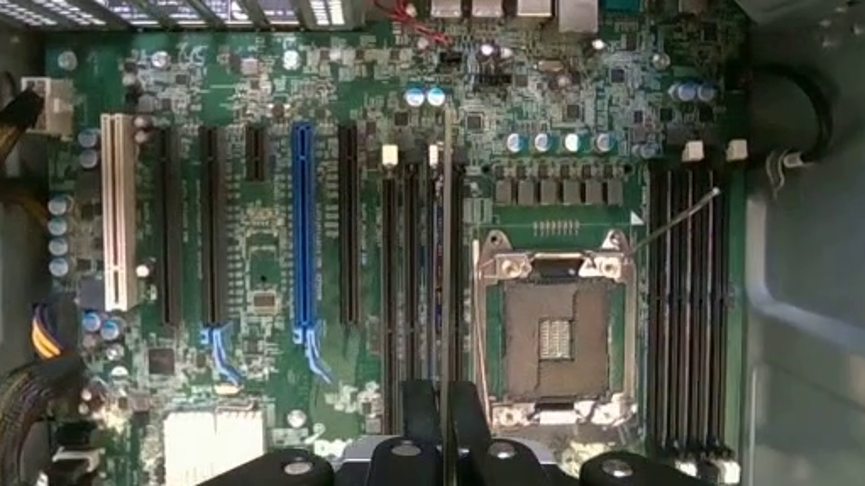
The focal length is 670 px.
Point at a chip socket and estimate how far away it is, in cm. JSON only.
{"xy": [556, 322], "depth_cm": 31.0}
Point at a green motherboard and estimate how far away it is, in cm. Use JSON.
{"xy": [312, 165], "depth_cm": 29.9}
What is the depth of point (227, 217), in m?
0.30
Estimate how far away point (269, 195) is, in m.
0.30
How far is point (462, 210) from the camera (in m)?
0.31
